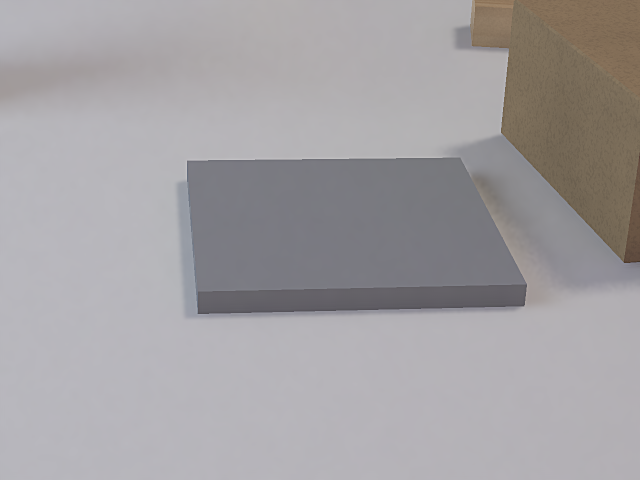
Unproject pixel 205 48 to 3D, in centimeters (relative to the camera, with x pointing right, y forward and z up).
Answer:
(-5.3, 65.1, 8.8)

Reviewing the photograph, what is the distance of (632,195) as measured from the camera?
0.456 meters

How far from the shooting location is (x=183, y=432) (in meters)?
0.369

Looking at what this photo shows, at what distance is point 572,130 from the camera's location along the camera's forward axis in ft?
1.636

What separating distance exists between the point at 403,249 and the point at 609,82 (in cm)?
8.9

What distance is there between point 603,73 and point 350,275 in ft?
0.371

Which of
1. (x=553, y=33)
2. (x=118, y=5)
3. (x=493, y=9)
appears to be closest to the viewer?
(x=553, y=33)

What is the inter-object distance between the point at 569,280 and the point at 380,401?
3.89 inches

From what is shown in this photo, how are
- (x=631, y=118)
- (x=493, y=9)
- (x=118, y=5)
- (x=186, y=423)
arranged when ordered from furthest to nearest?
(x=118, y=5) → (x=493, y=9) → (x=631, y=118) → (x=186, y=423)

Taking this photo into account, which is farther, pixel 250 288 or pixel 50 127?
pixel 50 127

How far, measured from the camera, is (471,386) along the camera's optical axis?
0.394 meters

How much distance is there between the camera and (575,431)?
376 mm

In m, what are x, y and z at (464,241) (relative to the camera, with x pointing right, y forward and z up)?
(0.047, 0.460, 0.000)

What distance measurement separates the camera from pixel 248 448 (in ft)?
1.192

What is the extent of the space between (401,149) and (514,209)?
65 millimetres

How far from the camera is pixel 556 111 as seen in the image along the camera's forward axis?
0.511 metres

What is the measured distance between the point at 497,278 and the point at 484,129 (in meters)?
0.147

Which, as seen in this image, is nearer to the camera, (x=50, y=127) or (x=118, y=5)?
(x=50, y=127)

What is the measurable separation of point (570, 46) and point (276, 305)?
149 millimetres

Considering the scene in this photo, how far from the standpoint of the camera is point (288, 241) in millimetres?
455

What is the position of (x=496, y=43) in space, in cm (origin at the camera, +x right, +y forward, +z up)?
(8.3, 66.7, 9.2)

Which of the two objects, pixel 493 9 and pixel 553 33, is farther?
pixel 493 9

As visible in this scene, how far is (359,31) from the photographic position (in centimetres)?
68.3
